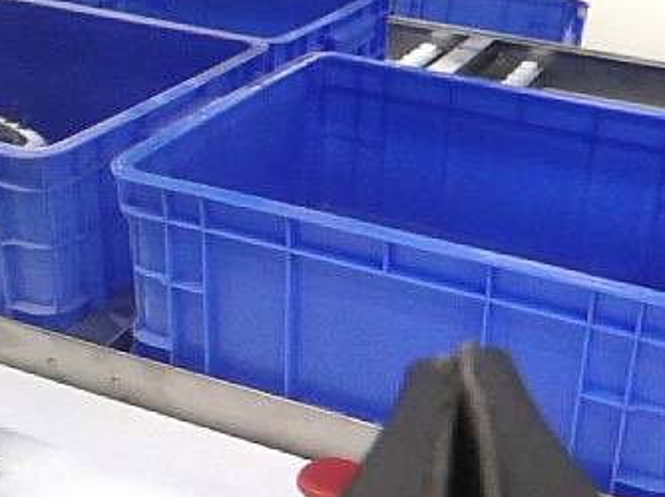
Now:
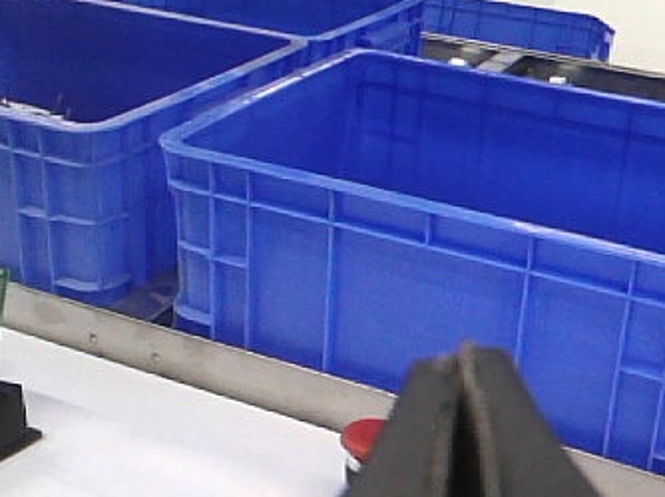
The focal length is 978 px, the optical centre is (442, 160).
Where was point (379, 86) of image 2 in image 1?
[342, 90]
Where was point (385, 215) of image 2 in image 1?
[342, 242]
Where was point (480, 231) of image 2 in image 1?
[438, 259]
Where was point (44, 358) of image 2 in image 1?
[0, 386]
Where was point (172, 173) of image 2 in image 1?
[125, 199]
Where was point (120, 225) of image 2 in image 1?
[75, 247]
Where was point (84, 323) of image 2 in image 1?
[41, 347]
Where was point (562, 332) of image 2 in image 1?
[523, 359]
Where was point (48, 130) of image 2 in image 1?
out of view
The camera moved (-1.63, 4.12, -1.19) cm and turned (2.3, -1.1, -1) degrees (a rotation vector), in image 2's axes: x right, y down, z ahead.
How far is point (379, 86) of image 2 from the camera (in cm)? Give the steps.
In image 1: (342, 90)
Lens distortion: small
Corrected for the turn = (342, 90) rotated by (-2.3, 1.1, 1) degrees = (362, 128)
Parallax in y = 128 - 86 = 42 px
Pixels from centre = 128 - 160 = -32 px
Depth = (focal length * move down - pixels from centre * move ahead) / parallax = (978 * 4.12 - (-32) * (-1.19)) / 42 = (4029.36 - 38.08) / 42 = 3991.28 / 42 = 95.0 cm
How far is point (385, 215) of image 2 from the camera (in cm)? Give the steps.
In image 1: (342, 242)
Lens distortion: small
Corrected for the turn = (342, 242) rotated by (-2.3, 1.1, 1) degrees = (359, 280)
Parallax in y = 280 - 215 = 65 px
Pixels from centre = 280 - 160 = 120 px
Depth = (focal length * move down - pixels from centre * move ahead) / parallax = (978 * 4.12 - 120 * (-1.19)) / 65 = (4029.36 - (-142.8)) / 65 = 4172.16 / 65 = 64.2 cm
